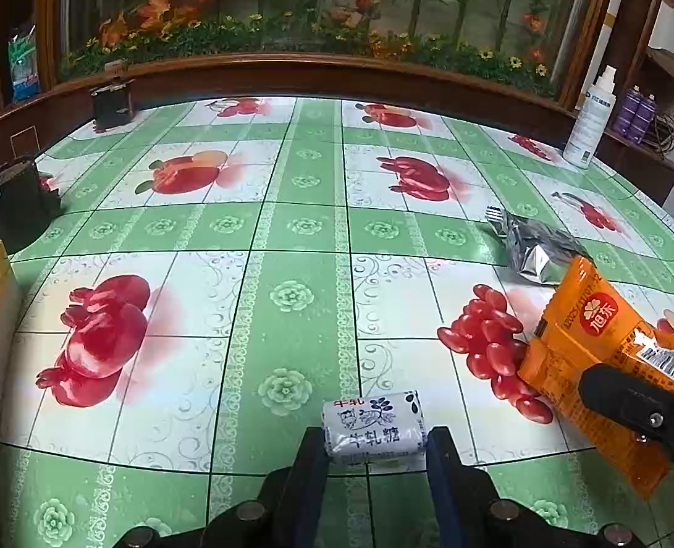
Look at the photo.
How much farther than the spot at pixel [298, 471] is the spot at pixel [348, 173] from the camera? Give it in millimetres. 241
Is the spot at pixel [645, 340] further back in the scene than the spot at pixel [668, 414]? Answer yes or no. yes
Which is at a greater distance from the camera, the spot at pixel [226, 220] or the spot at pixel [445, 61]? spot at pixel [445, 61]
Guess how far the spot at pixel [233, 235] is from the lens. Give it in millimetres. 243
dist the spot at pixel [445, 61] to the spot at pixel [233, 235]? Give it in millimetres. 1179
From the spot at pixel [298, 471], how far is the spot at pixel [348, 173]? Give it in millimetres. 280
